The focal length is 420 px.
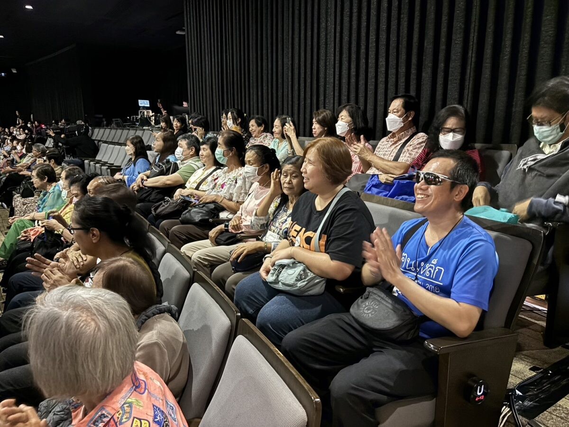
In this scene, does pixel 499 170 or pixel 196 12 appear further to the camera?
pixel 196 12

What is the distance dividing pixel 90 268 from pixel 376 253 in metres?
1.55

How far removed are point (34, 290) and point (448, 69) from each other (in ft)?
10.8

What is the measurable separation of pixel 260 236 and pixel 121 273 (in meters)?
1.57

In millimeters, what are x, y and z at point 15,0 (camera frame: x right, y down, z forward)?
(-5560, -4402, 8719)

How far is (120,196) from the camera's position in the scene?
2.48 metres

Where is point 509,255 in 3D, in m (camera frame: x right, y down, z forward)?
(0.77, 0.15, 1.45)

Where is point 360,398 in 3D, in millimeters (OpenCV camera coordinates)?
(239, 581, 1322)

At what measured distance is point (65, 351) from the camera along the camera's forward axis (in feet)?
2.86

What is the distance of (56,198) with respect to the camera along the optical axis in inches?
163

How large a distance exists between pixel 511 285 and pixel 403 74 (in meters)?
2.73

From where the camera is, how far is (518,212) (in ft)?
6.68

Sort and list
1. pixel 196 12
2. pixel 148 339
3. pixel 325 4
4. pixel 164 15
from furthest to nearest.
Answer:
pixel 164 15, pixel 196 12, pixel 325 4, pixel 148 339

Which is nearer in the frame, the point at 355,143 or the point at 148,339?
the point at 148,339

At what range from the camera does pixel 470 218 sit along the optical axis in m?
1.69

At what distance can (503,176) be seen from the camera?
240 cm

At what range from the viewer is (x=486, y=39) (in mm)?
2979

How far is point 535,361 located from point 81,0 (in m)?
9.95

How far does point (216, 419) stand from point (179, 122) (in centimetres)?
600

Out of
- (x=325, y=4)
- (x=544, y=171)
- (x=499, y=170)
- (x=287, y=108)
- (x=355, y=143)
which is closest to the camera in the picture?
(x=544, y=171)

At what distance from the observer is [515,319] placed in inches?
56.0

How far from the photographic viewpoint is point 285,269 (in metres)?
1.90

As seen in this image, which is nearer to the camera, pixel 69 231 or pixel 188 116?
pixel 69 231
